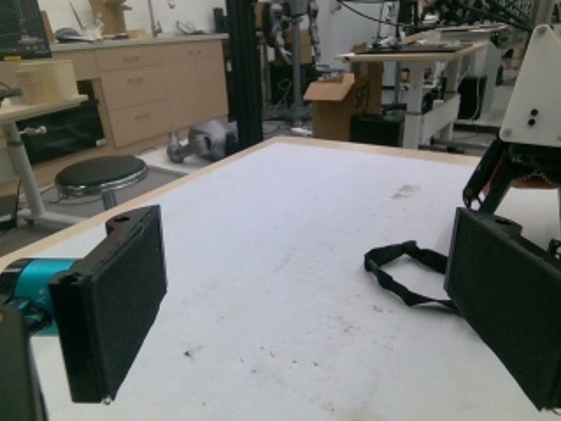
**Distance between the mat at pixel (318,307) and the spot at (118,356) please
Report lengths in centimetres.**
24.3 centimeters

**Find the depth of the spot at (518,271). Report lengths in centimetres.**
7.7 centimeters

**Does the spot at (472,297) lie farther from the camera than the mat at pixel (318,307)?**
Nope

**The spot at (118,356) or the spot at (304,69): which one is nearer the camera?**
The spot at (118,356)

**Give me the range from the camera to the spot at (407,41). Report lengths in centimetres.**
237.0 centimeters

